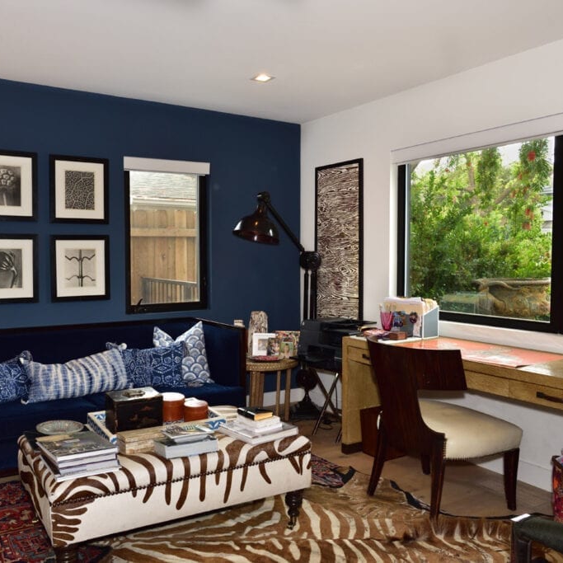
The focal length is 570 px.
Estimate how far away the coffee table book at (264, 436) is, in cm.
261.1
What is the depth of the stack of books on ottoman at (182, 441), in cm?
240.4
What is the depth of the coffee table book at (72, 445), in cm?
226.4
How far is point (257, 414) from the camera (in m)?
2.672
